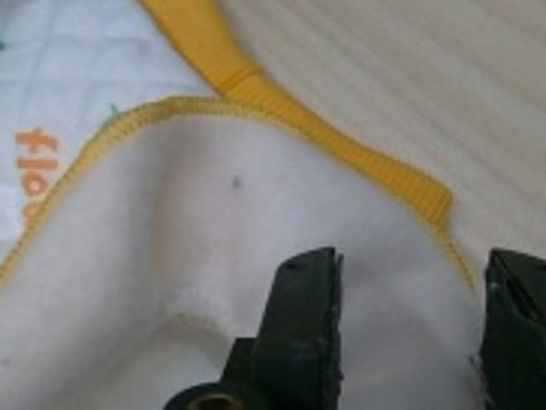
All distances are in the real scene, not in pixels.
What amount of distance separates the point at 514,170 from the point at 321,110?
1.83 inches

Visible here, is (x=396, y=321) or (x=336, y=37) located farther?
(x=336, y=37)

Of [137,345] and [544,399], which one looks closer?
[544,399]

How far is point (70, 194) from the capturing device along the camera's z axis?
0.10m

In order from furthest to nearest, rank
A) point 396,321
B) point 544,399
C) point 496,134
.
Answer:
point 496,134 → point 396,321 → point 544,399

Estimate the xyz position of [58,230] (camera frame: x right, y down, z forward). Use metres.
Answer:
(-0.030, 0.004, 0.099)

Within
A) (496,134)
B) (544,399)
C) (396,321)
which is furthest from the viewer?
(496,134)

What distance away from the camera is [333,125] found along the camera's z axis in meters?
0.15

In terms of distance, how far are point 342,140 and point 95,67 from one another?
54 mm

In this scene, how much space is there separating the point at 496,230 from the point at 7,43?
10.4 cm

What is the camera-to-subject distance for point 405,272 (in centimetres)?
9.8

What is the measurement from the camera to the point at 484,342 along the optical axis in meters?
0.09

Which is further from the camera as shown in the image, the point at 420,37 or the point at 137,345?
the point at 420,37

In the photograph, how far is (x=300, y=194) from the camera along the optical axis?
0.332 ft

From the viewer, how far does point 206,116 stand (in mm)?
102

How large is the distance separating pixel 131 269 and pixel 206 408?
3.6cm

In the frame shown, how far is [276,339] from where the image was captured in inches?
2.84

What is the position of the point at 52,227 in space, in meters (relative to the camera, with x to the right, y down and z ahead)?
(-0.031, 0.004, 0.100)

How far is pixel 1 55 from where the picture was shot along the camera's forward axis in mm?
132

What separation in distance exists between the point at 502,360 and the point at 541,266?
15 millimetres

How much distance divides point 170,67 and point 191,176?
2.8cm

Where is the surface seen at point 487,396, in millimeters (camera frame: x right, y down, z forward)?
(32, 28, 92)

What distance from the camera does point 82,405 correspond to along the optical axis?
10.5 centimetres
